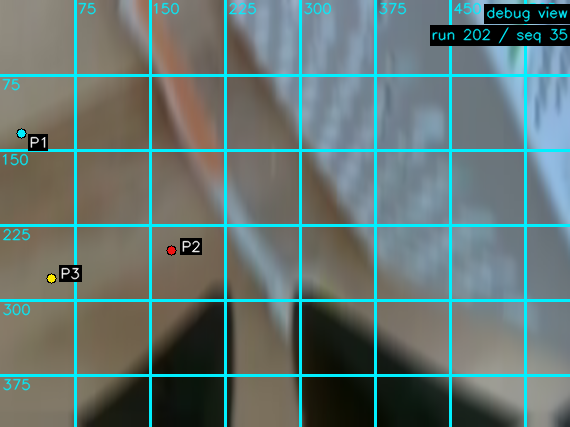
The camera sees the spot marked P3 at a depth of 14.1 centimeters.
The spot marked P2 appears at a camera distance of 15.6 centimeters.
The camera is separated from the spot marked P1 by 13.4 centimeters.
